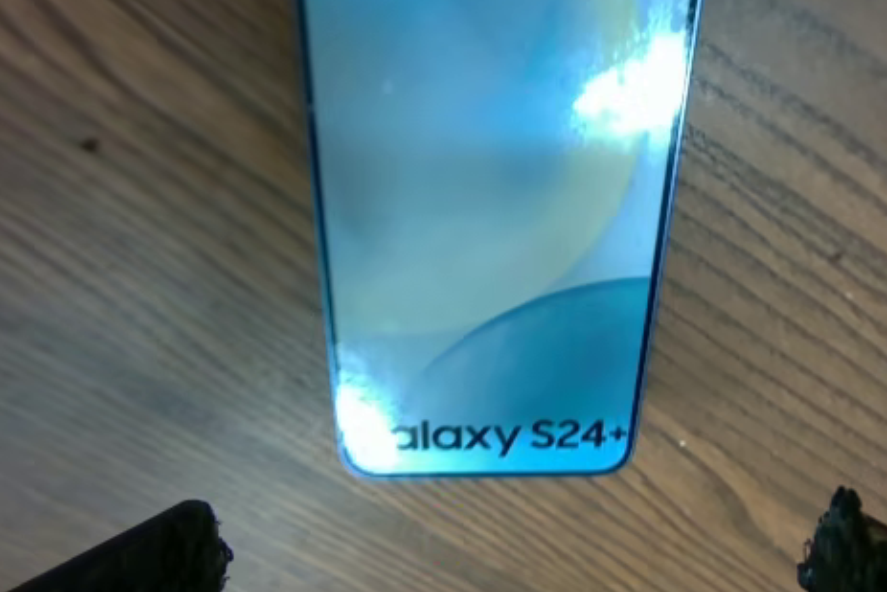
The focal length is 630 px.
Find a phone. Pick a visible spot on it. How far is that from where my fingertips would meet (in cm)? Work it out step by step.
Where the fingertips would meet: pixel (520, 537), depth ≈ 9.5 cm
Phone: pixel (497, 79), depth ≈ 12.0 cm
Ahead = object depth − fingertip depth = 12.0 − 9.5 = 2.5 cm
Right of the fingertips ≈ -0.5 cm
Down from the fingertips ≈ -8.0 cm
Distance = √(ahead² + right² + down²) = √(2.5² + (-0.5)² + (-8.0)²) = 8.4 cm
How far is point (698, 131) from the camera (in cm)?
13.6
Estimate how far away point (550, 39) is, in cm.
11.7
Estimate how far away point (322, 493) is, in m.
0.170
